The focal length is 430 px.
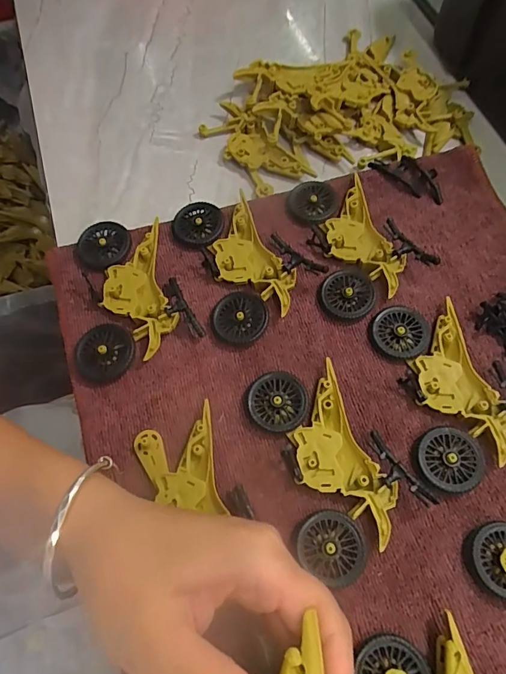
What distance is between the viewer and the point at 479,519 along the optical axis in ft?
0.791

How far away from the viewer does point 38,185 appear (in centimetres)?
63.6

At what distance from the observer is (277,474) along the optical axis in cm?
25.5

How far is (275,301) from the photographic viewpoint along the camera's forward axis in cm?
29.7

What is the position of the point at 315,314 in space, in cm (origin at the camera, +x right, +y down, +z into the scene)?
(4.3, -1.5, 29.4)

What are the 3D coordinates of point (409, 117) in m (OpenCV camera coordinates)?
(0.130, -0.182, 0.360)

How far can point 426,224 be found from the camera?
1.065ft

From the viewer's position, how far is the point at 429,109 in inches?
14.36

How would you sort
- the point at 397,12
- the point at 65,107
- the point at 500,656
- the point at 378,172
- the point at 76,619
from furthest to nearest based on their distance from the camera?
the point at 397,12 > the point at 65,107 > the point at 378,172 > the point at 76,619 > the point at 500,656

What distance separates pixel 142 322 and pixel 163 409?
58 millimetres

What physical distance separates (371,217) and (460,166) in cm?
9.0

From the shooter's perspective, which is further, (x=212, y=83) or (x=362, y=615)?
(x=212, y=83)

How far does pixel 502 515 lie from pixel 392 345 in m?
0.113

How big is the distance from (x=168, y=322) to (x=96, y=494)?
12.2 centimetres

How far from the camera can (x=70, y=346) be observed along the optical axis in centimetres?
28.2

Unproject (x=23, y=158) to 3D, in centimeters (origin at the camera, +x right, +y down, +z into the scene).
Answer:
(-33.2, -25.8, 62.6)

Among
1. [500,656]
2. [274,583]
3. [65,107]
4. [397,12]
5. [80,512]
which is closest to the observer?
[274,583]

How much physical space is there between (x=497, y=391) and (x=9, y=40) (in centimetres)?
66.2

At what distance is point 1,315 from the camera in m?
0.409

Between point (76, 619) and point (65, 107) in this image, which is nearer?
point (76, 619)

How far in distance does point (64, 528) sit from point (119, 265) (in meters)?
0.178

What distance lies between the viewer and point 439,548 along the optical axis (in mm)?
238

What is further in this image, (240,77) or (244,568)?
(240,77)
